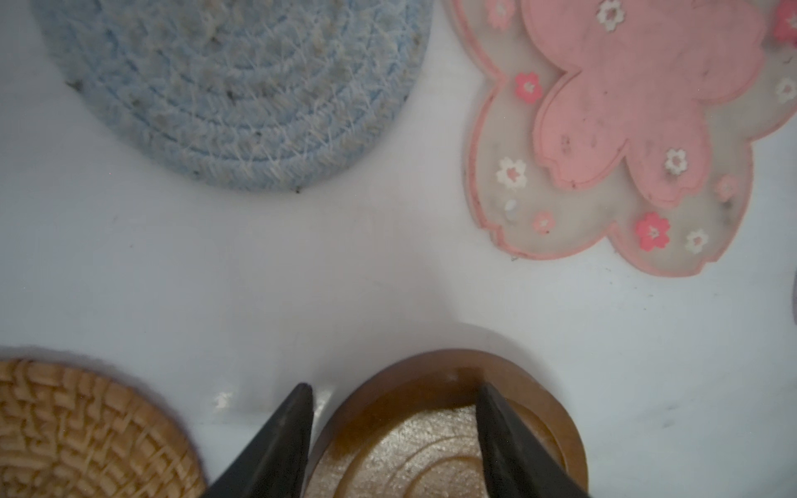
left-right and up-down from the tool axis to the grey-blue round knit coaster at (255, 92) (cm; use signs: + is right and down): -3.9, -8.8
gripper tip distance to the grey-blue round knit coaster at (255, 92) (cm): 10.0
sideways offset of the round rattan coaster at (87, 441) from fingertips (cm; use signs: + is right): -9.3
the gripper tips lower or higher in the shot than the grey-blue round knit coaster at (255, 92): lower
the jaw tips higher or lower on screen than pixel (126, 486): higher
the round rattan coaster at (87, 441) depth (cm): 8.5
